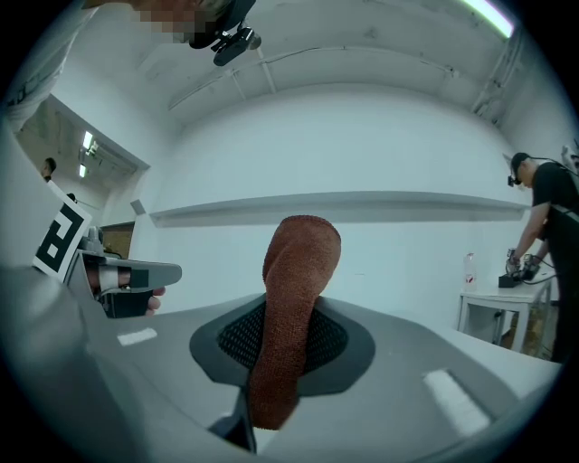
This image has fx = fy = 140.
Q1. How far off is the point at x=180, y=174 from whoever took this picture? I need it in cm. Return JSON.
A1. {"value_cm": 128.3}

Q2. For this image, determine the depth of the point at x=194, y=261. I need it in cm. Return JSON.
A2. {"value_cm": 106.5}

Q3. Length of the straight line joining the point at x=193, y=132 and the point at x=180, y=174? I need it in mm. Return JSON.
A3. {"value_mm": 800}

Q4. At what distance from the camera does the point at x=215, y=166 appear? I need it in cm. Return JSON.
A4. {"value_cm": 113.2}

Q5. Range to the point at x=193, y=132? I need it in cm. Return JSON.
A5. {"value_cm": 149.6}

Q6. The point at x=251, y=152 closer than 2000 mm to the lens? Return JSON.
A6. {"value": true}

